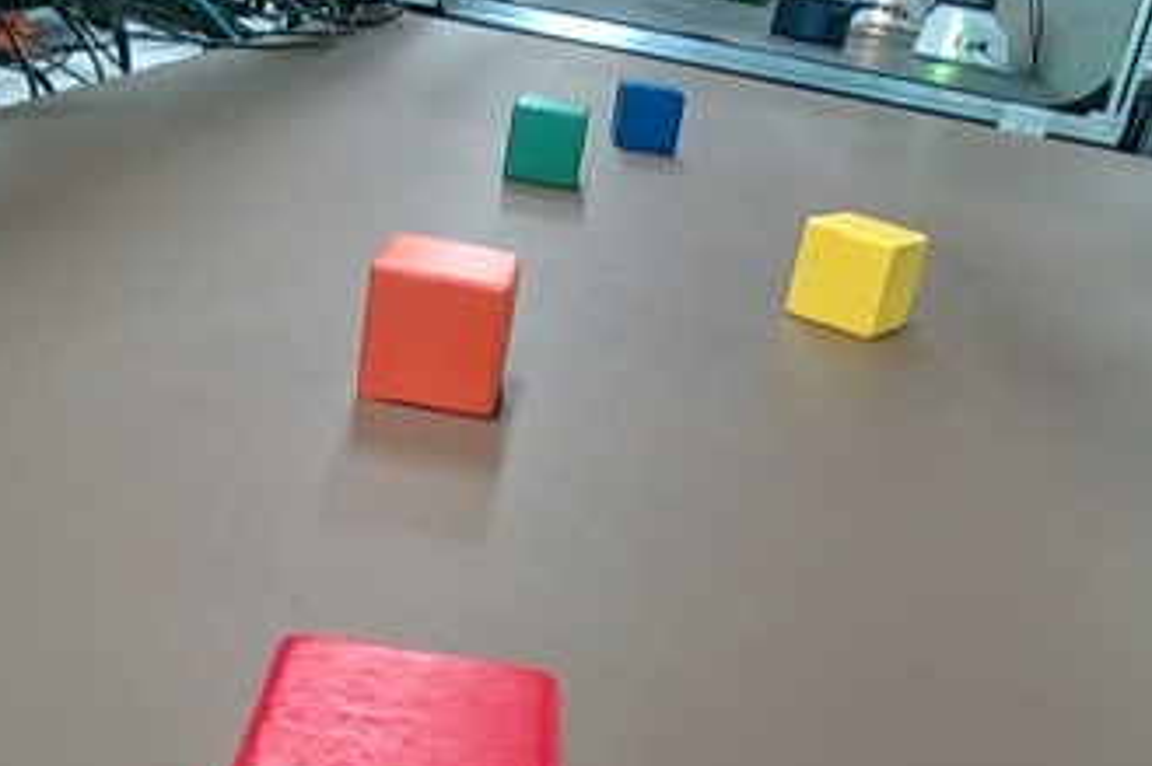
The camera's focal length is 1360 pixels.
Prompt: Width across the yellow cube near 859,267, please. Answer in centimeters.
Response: 6.1cm.

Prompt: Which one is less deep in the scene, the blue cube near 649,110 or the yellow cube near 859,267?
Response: The yellow cube.

